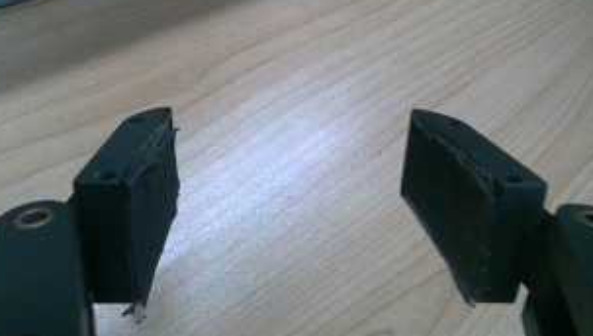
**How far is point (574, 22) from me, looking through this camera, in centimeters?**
28.7

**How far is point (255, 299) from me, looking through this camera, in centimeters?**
14.4

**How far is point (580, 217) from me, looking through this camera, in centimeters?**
7.4

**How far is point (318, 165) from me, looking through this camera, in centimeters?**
17.7

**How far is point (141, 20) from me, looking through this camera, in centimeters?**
18.8

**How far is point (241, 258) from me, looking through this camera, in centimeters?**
14.9

